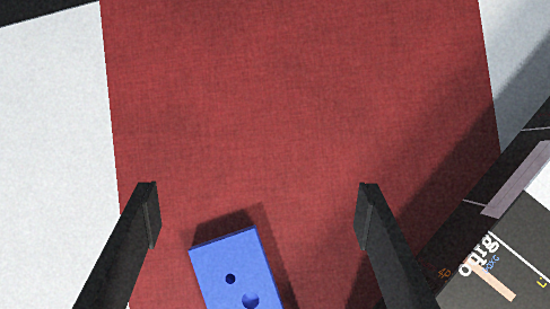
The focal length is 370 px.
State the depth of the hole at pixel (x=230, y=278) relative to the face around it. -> Around 1cm.
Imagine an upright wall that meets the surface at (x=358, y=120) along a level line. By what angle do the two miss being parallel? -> Around 90°.
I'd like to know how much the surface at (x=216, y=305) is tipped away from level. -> Around 0°.
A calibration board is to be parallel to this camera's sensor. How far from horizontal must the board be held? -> Around 0°.
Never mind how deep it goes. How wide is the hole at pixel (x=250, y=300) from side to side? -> Around 1cm.
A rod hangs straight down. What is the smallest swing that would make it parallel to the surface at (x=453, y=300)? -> Around 90°.
